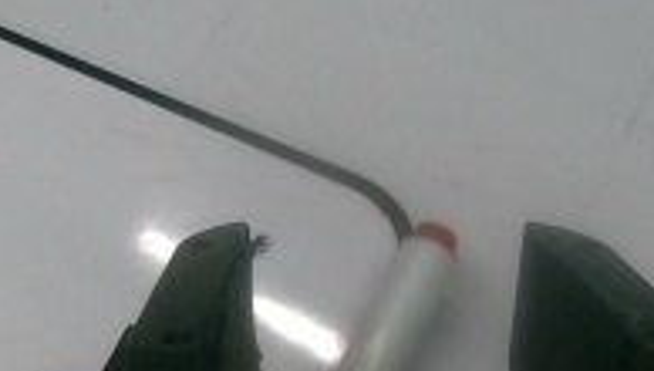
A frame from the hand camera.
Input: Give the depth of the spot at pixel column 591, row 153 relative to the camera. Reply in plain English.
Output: Around 161 millimetres.
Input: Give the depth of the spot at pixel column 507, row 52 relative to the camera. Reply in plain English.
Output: Around 180 millimetres.
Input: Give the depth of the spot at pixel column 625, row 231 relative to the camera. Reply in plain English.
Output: Around 148 millimetres.
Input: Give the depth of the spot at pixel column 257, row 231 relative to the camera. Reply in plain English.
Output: Around 145 millimetres.
